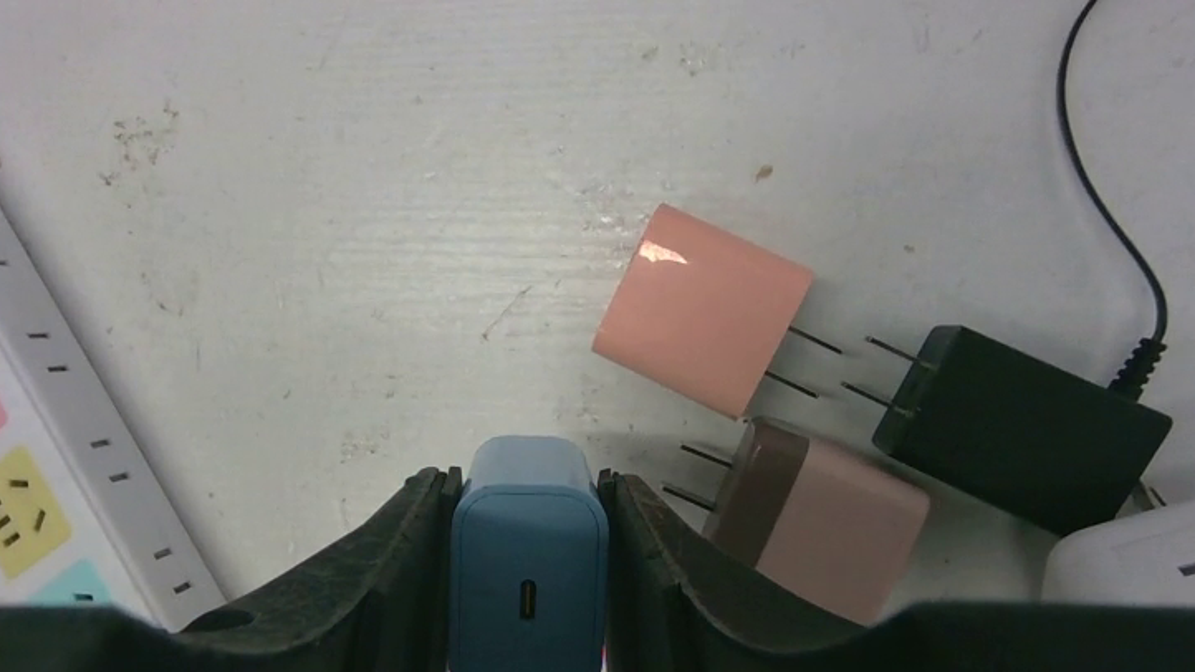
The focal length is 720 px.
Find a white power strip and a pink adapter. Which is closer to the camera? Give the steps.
White power strip: pixel (33, 517), depth: about 22.8 cm
Pink adapter: pixel (705, 302), depth: about 17.4 cm
Compare the depths: 17.4 < 22.8
Closer: pink adapter
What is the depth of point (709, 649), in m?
0.06
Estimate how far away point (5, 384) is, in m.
0.23
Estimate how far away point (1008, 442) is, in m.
0.17
